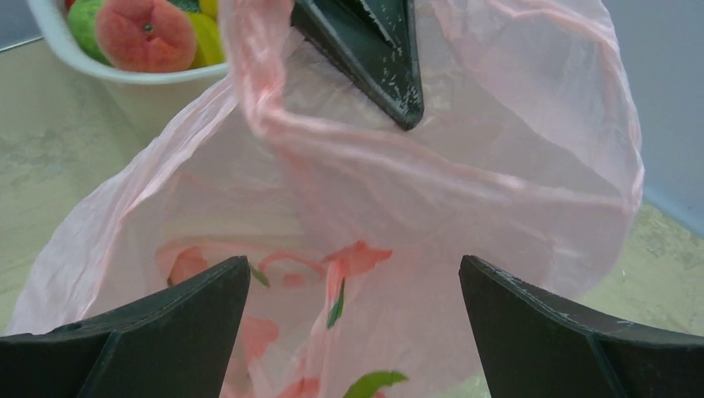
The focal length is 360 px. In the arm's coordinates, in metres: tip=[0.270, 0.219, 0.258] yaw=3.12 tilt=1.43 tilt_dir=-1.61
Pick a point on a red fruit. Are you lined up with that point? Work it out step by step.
Red fruit: pixel (145, 33)
Where the gripper would land, going straight down: (322, 375)
Error right in the image ≈ -0.176 m
Error up in the image ≈ 0.234 m
Image right, in the arm's axes = (cos(yaw), sin(yaw)) = (cos(3.12), sin(3.12)) = (-1.000, 0.022)
Image up, in the arm's axes = (-sin(yaw), cos(yaw)) = (-0.022, -1.000)
Move = error right * image right + error up * image up = -0.176 * (-1.000, 0.022) + 0.234 * (-0.022, -1.000) = (0.171, -0.238) m
New position = tip + move = (0.270, 0.219) + (0.171, -0.238) = (0.441, -0.019) m
Length of the move = sqrt(0.171^2 + (-0.238)^2) = 0.293 m
Lined up (within 0.02 m)? 0.293 >= 0.02, so no
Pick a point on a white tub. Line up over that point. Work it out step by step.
White tub: pixel (150, 94)
Where the gripper would land, going straight down: (322, 375)
Error right in the image ≈ -0.181 m
Error up in the image ≈ 0.214 m
Image right, in the arm's axes = (cos(yaw), sin(yaw)) = (cos(3.12), sin(3.12)) = (-1.000, 0.022)
Image up, in the arm's axes = (-sin(yaw), cos(yaw)) = (-0.022, -1.000)
Move = error right * image right + error up * image up = -0.181 * (-1.000, 0.022) + 0.214 * (-0.022, -1.000) = (0.176, -0.218) m
New position = tip + move = (0.270, 0.219) + (0.176, -0.218) = (0.446, 0.001) m
Length of the move = sqrt(0.176^2 + (-0.218)^2) = 0.280 m
Already lined up (within 0.02 m)? 0.280 >= 0.02, so no
